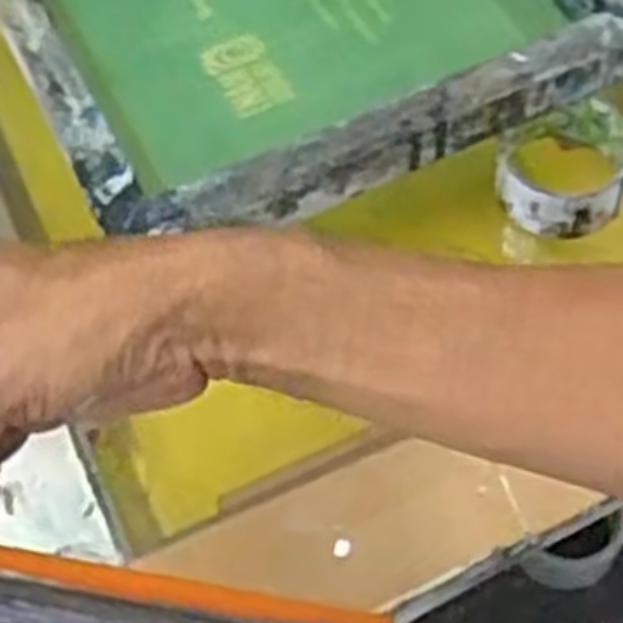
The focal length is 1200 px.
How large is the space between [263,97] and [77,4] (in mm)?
146

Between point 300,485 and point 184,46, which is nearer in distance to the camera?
point 300,485

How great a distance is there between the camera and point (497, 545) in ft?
2.067

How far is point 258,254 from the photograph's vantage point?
0.377 m

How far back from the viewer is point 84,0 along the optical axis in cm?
78.8

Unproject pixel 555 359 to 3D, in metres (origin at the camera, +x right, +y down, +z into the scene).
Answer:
(0.078, 0.015, 0.379)

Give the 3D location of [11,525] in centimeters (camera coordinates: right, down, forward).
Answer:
(-15.3, 10.9, 64.7)

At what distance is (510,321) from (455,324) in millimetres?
17

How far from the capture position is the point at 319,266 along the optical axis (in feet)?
1.246

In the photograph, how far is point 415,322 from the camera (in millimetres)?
382

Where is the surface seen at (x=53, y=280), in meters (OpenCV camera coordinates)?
(-0.078, -0.010, 0.376)

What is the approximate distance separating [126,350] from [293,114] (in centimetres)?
37.2

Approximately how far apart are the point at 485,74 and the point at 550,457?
1.129 feet

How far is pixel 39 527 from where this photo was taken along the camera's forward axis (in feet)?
2.129

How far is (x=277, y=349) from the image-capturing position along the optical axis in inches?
15.21

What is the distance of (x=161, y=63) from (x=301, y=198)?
0.533 feet

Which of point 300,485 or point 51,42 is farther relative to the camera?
point 51,42

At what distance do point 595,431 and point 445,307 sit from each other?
0.205 ft

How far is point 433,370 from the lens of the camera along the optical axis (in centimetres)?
38.5

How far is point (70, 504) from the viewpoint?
65.7cm
